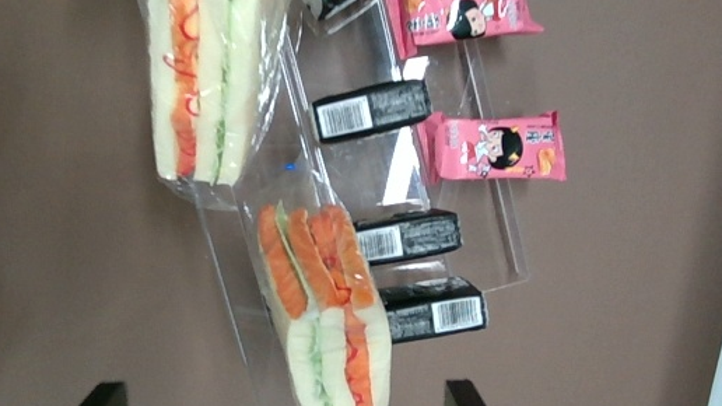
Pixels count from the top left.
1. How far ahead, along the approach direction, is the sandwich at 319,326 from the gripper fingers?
around 78mm
